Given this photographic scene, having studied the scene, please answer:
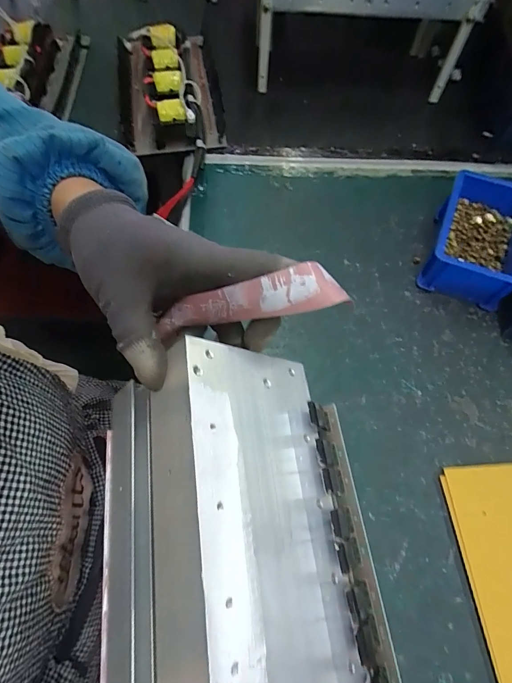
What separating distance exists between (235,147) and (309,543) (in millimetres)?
528

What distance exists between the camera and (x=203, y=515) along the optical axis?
156mm

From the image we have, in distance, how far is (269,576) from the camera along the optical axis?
16.6 centimetres

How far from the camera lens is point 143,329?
19.8 centimetres

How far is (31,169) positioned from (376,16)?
22.71 inches

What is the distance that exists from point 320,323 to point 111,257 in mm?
250

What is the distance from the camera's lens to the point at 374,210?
0.490m

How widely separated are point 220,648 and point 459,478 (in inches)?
10.81

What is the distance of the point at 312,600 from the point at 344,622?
21 mm

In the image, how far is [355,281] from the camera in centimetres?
42.9

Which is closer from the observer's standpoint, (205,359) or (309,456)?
(205,359)

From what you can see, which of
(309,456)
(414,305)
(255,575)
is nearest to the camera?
(255,575)

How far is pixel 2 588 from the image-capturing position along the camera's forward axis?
0.619 ft

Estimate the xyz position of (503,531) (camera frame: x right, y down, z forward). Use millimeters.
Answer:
(214, 166, 304)

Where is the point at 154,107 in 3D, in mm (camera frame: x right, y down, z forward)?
(-141, -319, 509)

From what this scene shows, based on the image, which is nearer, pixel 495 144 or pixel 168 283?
pixel 168 283

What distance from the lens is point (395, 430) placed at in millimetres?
350

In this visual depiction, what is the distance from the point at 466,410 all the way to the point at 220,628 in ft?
1.055

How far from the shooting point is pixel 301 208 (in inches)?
20.32

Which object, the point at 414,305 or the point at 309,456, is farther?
the point at 414,305

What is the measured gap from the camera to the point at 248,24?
2.402ft

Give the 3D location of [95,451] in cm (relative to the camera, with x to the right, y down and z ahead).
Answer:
(-17.8, 12.3, 37.5)

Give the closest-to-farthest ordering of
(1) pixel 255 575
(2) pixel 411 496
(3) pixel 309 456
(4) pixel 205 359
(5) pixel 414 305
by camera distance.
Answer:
(1) pixel 255 575, (4) pixel 205 359, (3) pixel 309 456, (2) pixel 411 496, (5) pixel 414 305
